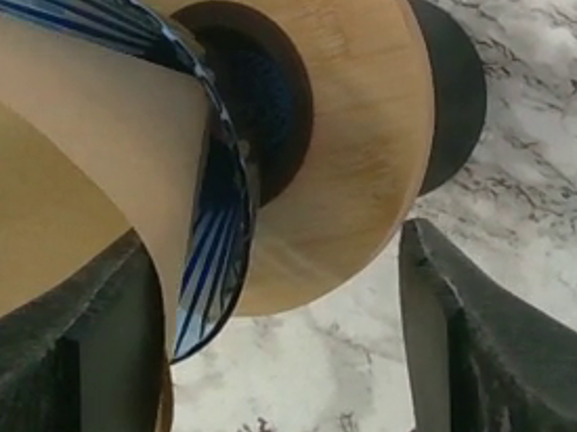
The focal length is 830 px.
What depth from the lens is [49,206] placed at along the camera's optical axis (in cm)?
18.3

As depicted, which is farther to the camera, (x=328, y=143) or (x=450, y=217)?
(x=450, y=217)

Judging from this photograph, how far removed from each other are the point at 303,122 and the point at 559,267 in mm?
166

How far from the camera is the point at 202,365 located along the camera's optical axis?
429 mm

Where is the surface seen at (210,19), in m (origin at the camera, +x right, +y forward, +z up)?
(-0.022, 0.228, 0.055)

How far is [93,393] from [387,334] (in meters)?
0.289

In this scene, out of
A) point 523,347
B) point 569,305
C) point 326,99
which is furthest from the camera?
point 569,305

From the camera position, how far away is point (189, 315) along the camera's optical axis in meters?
0.179

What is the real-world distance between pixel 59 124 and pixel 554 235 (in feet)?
0.804

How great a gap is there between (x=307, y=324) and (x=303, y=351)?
0.046 feet

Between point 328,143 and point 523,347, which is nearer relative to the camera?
point 523,347

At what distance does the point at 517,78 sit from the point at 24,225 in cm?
22.1

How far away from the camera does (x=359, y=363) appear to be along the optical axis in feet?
1.273

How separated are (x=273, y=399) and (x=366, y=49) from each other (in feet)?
0.800

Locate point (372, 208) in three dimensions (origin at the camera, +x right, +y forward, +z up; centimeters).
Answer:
(2.2, 21.7, 0.2)

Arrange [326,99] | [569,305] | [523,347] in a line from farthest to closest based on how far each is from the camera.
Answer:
[569,305] > [326,99] > [523,347]

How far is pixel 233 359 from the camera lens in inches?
16.52

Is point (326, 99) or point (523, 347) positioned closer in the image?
point (523, 347)

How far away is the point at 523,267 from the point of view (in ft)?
1.131

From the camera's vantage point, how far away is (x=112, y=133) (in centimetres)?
14.7

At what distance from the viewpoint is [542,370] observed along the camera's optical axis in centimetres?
8.0

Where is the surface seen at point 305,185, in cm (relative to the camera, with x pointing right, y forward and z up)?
(0.5, 22.4, 0.9)

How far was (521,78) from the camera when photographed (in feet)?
1.086
